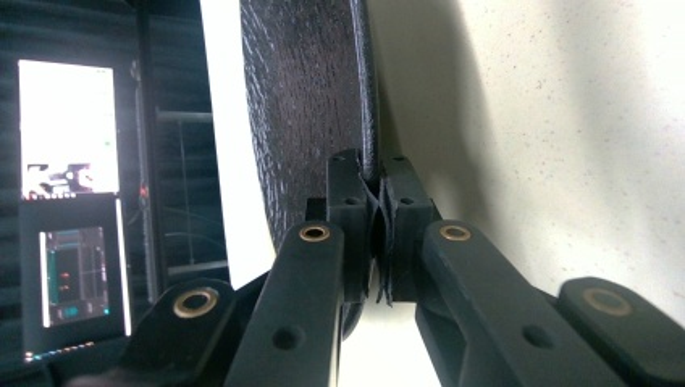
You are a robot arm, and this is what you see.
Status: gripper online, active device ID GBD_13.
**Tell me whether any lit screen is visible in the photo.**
Yes, on the left.

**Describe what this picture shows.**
A dark gripper's two jaws are closed on the edge of a black, textured object above a pale speckled surface, with lit screens in the dark background on the left.

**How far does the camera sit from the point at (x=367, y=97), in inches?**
About 4.0 in.

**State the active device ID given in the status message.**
The active device ID is GBD_13.

